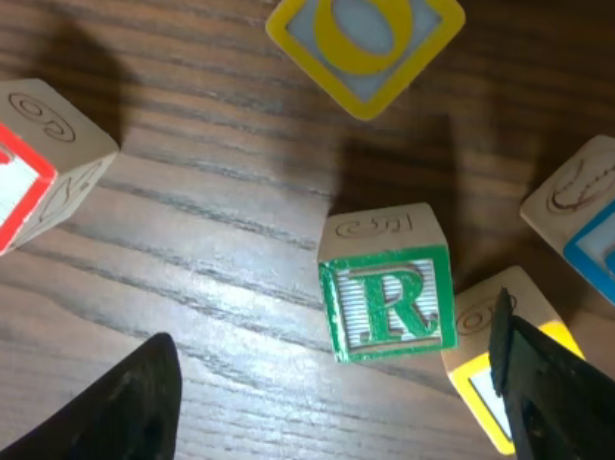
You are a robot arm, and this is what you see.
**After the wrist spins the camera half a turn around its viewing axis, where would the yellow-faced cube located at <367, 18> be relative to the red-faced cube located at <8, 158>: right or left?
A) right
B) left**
B) left

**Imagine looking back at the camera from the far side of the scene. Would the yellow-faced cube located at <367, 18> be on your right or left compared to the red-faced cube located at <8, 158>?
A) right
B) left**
B) left

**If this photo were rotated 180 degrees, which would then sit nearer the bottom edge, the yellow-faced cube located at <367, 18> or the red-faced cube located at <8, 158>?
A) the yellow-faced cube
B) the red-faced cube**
A) the yellow-faced cube

